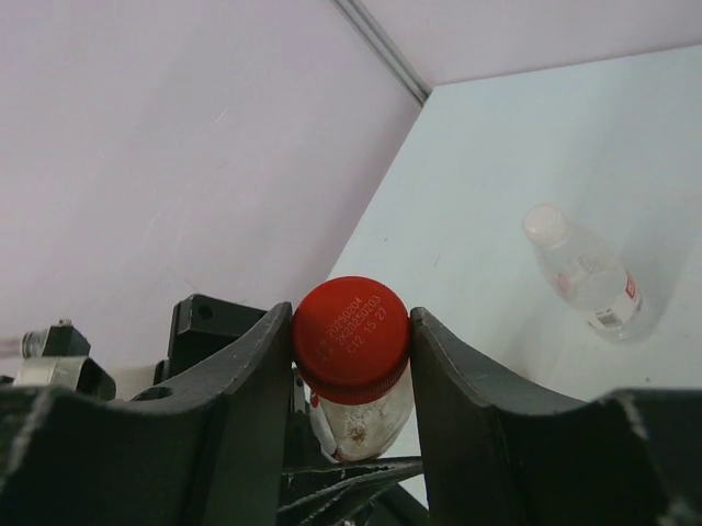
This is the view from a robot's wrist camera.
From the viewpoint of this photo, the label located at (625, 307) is 39.9 cm away.
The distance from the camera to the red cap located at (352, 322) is 13.4 cm.
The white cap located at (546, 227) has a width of 3.2 cm.
